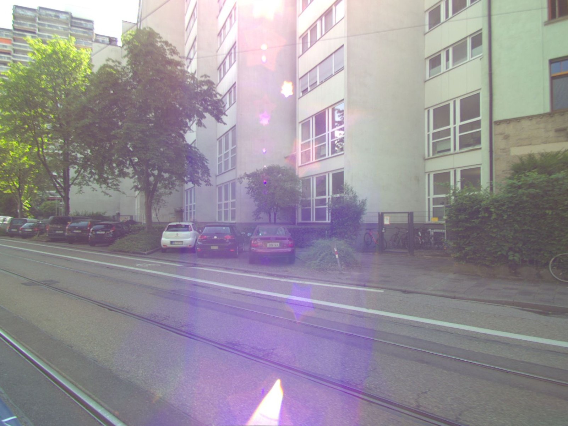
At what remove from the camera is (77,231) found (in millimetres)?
21957

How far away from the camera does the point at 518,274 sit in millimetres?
9235

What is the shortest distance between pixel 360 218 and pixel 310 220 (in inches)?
230

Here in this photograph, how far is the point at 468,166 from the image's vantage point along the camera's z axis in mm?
19048

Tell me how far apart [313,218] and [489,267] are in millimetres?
17094

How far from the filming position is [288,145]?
84.2 feet

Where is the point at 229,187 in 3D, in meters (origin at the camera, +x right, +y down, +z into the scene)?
(-4.55, -2.10, 29.25)

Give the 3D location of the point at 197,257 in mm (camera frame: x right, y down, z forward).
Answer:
(-3718, 1855, 15028)

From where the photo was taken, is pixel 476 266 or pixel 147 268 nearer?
pixel 476 266

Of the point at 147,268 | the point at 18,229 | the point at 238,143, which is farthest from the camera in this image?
the point at 18,229

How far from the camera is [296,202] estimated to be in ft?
69.3

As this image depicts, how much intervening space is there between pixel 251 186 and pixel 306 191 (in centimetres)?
445

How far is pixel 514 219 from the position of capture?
932 centimetres

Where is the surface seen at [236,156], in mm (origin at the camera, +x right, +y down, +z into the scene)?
(-3216, -3742, 23888)

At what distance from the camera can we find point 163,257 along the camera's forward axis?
14534mm

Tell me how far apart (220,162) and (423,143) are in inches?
606

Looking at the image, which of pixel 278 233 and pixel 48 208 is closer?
pixel 278 233

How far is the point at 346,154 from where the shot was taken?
19.2 meters

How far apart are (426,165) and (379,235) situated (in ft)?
24.6

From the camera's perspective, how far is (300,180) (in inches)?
863

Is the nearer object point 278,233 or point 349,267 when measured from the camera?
point 349,267

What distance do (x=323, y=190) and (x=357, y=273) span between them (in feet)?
48.4

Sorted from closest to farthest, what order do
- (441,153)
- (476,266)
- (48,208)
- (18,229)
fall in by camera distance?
(476,266) → (441,153) → (18,229) → (48,208)
